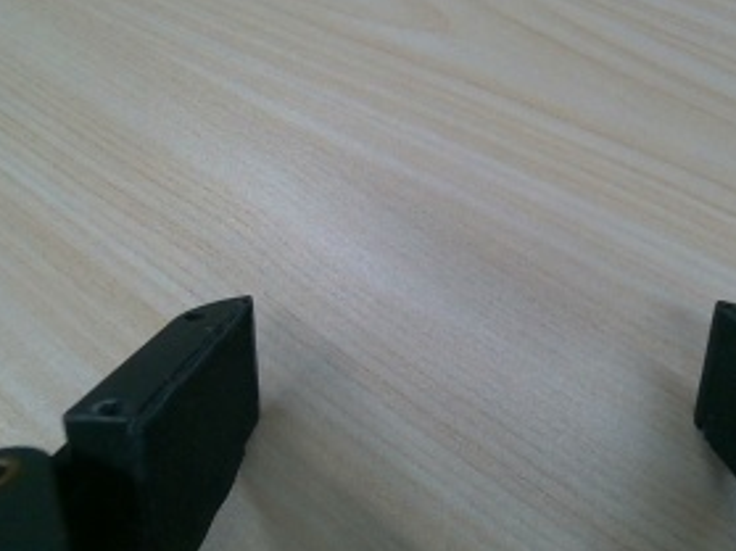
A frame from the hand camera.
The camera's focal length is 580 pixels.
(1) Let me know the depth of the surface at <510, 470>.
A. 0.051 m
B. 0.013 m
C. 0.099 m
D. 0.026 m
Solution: C. 0.099 m
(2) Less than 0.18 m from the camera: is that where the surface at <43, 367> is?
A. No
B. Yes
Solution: B. Yes
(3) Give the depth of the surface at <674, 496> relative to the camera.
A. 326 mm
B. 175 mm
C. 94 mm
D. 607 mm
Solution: C. 94 mm
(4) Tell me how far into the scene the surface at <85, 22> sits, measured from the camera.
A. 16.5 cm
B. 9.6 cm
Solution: A. 16.5 cm
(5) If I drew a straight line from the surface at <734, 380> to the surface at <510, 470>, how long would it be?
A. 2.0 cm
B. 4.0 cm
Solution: B. 4.0 cm
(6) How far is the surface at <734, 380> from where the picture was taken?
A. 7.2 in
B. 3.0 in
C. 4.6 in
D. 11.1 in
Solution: B. 3.0 in
